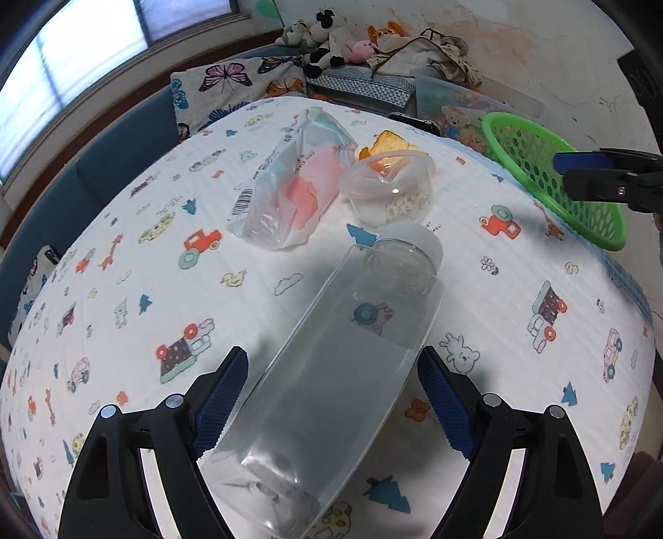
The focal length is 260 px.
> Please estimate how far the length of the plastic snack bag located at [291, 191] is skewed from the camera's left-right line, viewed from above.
about 62°
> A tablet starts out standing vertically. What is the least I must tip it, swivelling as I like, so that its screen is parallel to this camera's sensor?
about 57°
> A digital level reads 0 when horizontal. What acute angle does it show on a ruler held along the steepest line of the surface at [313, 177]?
about 27°
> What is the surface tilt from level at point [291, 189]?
about 61°
